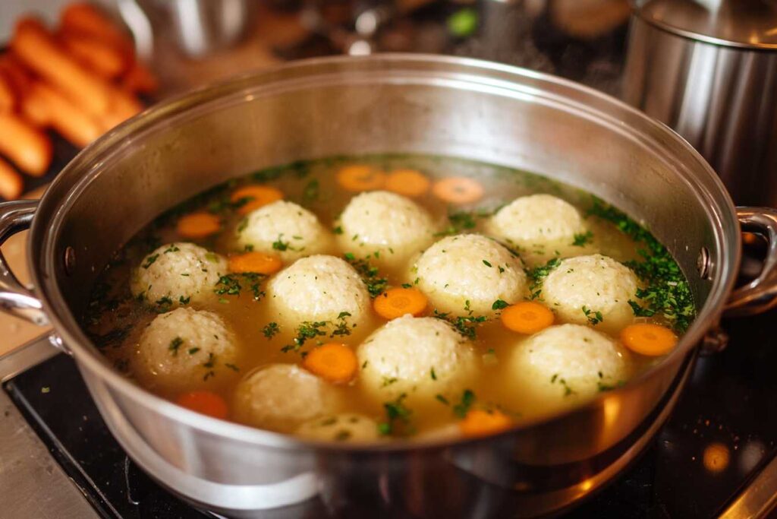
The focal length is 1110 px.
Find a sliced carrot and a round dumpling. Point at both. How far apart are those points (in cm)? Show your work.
Sliced carrot: pixel (526, 318), depth ≈ 52.0 cm
Round dumpling: pixel (568, 363), depth ≈ 47.4 cm
Gap across the image ≈ 2.1 cm
Depth gap = 52.0 − 47.4 = 4.6 cm
Total distance = √(gap across the image² + depth gap²) = √(2.1² + 4.6²) = 5.1 cm
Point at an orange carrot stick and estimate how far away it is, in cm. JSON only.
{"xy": [59, 66], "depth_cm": 75.1}
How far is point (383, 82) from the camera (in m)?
0.62
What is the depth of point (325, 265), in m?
0.53
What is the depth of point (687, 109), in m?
0.58
